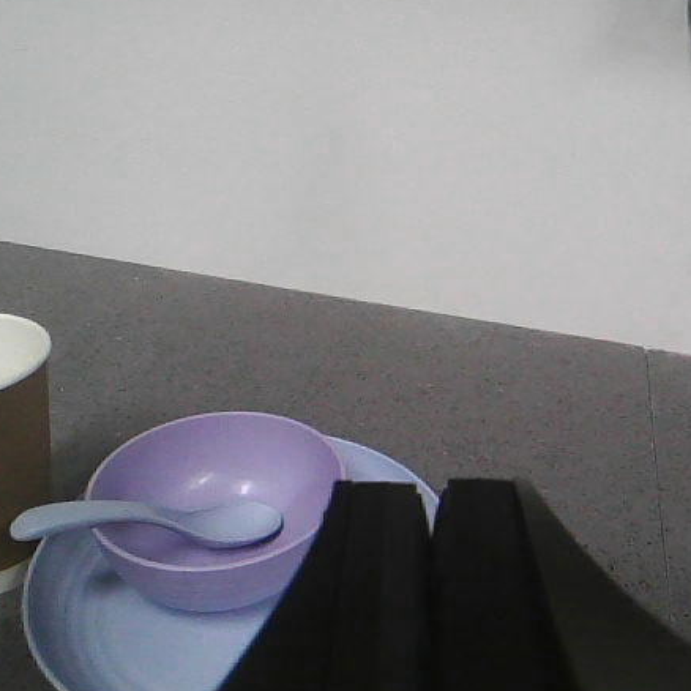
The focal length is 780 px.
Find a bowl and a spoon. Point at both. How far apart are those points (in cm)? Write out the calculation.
Bowl: pixel (212, 458), depth ≈ 47.1 cm
Spoon: pixel (235, 524), depth ≈ 45.3 cm
Offset across the image ≈ 4.0 cm
Depth offset = 47.1 - 45.3 = 1.8 cm
Total distance = sqrt(offset across the image^2 + depth offset^2) = sqrt(4.0^2 + 1.8^2) = 4.4 cm
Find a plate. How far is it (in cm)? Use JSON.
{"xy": [138, 663], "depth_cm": 37.5}
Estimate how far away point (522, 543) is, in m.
0.10
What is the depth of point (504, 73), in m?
0.66
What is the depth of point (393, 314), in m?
0.75
